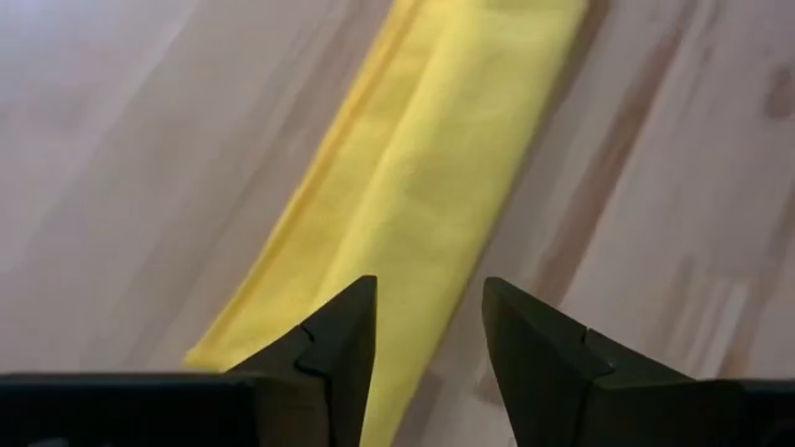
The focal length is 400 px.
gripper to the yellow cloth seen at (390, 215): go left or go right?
Left
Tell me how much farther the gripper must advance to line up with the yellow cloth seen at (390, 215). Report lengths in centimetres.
8.0 centimetres
